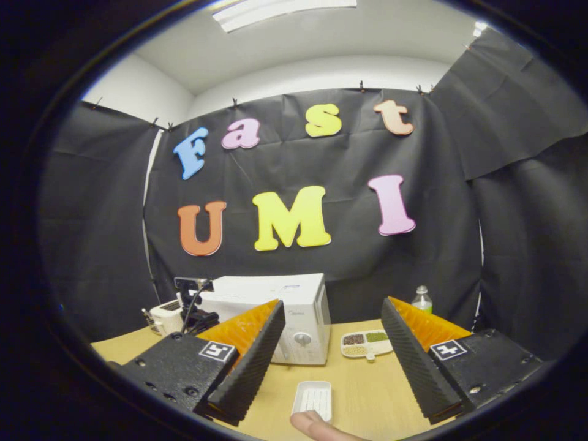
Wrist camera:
(1) Which is the more distant of the spot at pixel [196, 107] and the spot at pixel [368, 351]? Answer in JSON.
Solution: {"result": "spot at pixel [196, 107]"}
(2) Which is the more distant of the spot at pixel [362, 114] and the spot at pixel [327, 87]? Answer in JSON.
Solution: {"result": "spot at pixel [327, 87]"}
(3) Which is the more distant of the spot at pixel [373, 99] and the spot at pixel [204, 97]? Answer in JSON.
Solution: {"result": "spot at pixel [204, 97]"}
(4) How much distance lies between the spot at pixel [204, 97] and the spot at pixel [368, 351], point to point? In centimetres, please. Answer in JSON.
Solution: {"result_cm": 272.6}
